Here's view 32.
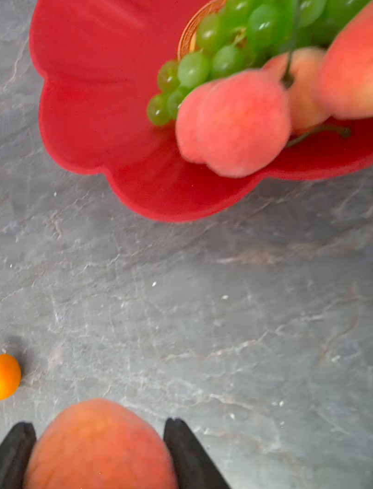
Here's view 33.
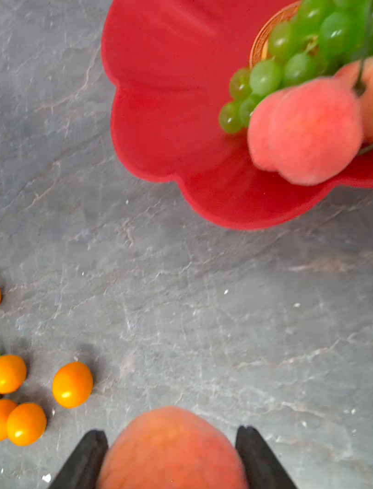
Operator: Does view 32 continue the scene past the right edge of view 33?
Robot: yes
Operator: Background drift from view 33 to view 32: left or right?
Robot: left
